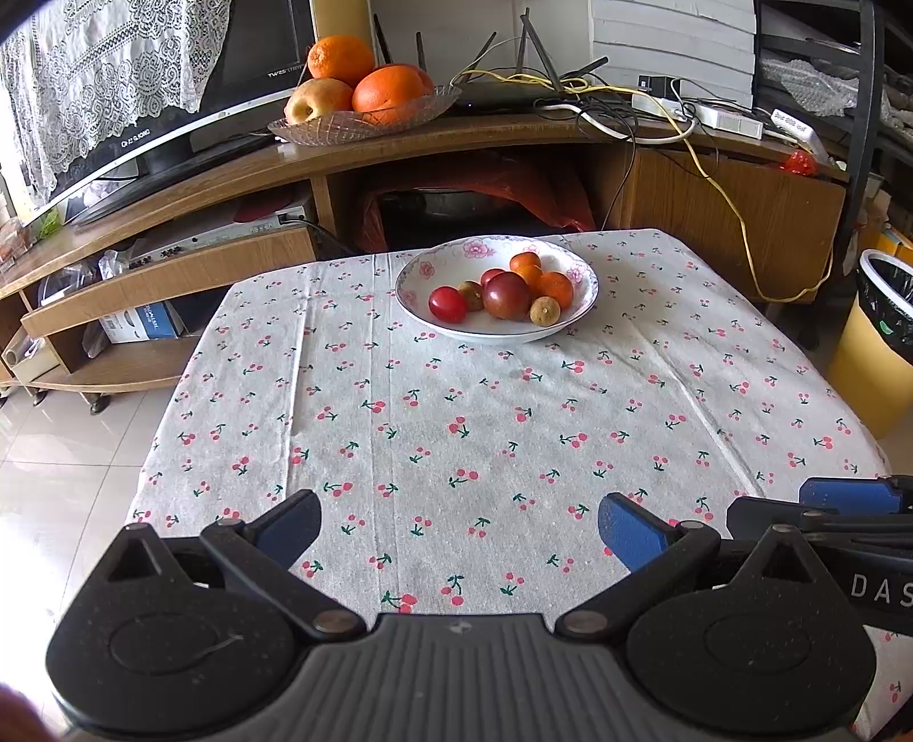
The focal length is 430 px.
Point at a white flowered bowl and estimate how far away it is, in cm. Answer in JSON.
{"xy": [457, 261], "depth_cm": 42.9}
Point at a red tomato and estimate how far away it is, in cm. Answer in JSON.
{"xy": [445, 302], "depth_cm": 35.4}
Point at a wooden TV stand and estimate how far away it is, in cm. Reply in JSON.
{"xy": [768, 202], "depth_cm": 46.9}
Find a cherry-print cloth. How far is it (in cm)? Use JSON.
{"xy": [461, 470], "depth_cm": 26.7}
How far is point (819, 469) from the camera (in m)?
0.218
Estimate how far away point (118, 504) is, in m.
0.566
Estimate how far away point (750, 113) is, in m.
0.490
